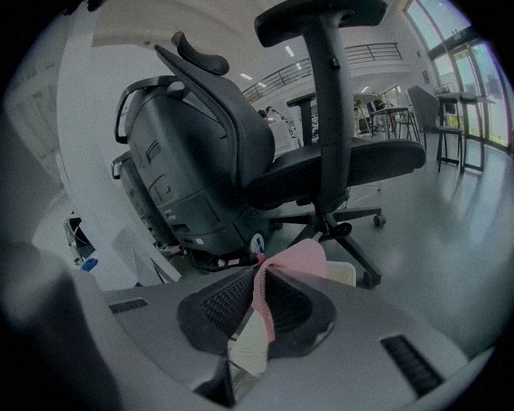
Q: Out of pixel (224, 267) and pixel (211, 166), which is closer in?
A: pixel (211, 166)
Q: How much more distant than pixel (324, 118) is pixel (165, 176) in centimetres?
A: 27.8
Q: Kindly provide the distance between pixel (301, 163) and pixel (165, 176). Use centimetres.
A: 50.8
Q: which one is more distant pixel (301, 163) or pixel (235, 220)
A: pixel (235, 220)
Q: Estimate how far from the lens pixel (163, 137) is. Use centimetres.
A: 35.0
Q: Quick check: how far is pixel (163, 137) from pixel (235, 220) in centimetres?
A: 45.5
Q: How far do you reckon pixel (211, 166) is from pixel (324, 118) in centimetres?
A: 44.5
